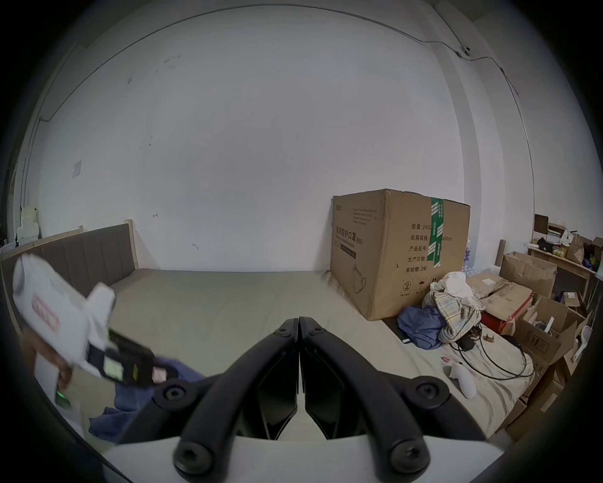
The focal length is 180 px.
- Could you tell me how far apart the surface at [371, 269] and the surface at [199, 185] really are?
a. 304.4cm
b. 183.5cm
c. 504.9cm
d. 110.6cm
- d. 110.6cm
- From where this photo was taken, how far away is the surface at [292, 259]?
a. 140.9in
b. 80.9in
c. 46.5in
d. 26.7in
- c. 46.5in
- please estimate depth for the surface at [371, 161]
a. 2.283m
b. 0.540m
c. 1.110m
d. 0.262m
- c. 1.110m
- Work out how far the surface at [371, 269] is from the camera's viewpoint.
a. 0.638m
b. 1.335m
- a. 0.638m
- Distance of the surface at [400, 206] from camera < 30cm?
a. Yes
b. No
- b. No
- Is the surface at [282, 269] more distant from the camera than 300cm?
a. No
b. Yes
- a. No
